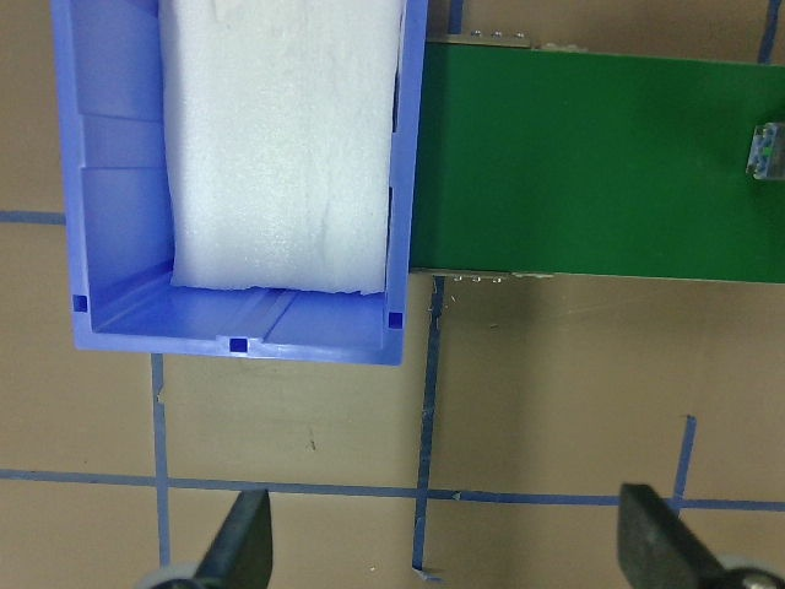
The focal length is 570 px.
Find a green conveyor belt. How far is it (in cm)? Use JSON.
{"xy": [566, 162], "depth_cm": 39.0}
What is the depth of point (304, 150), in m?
0.423
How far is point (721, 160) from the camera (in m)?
0.392
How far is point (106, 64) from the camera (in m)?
0.344
